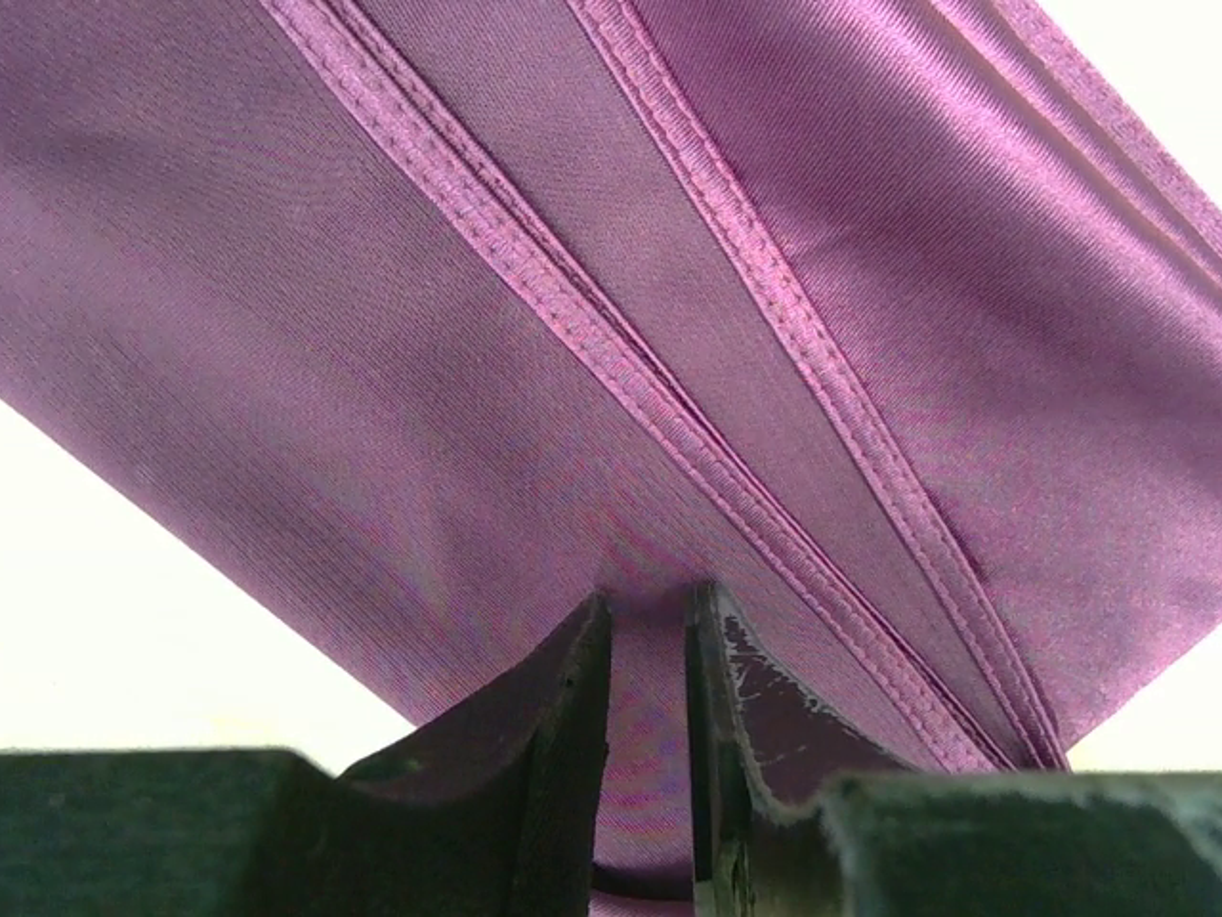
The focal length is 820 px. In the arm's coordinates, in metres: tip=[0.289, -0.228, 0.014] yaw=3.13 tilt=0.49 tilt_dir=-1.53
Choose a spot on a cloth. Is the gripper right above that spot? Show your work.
Cloth: pixel (526, 304)
Spot straight below the gripper: (660, 605)
Offset right in the picture ≈ -0.021 m
Offset up in the picture ≈ 0.054 m
Picture right, in the arm's axes = (cos(yaw), sin(yaw)) = (cos(3.13), sin(3.13)) = (-1.000, 0.012)
Picture up, in the arm's axes = (-sin(yaw), cos(yaw)) = (-0.012, -1.000)
Move = offset right * picture right + offset up * picture up = -0.021 * (-1.000, 0.012) + 0.054 * (-0.012, -1.000) = (0.020, -0.054) m
Goal = tip + move = (0.289, -0.228) + (0.020, -0.054) = (0.309, -0.282) m
Length of the move = sqrt(0.020^2 + (-0.054)^2) = 0.058 m
Lined up (within 0.02 m)? 0.058 >= 0.02, so no
